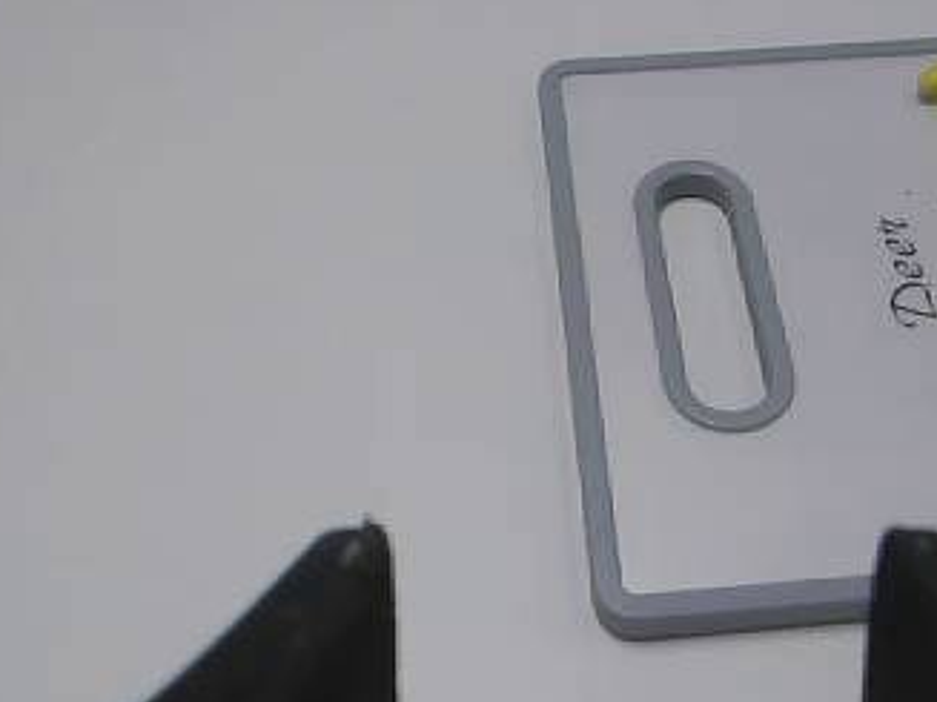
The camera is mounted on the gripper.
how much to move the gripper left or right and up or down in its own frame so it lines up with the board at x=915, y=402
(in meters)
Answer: The gripper should go 0.090 meters right and 0.116 meters down.
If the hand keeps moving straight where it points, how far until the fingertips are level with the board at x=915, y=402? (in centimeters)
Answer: Roughly 28.3 centimeters.
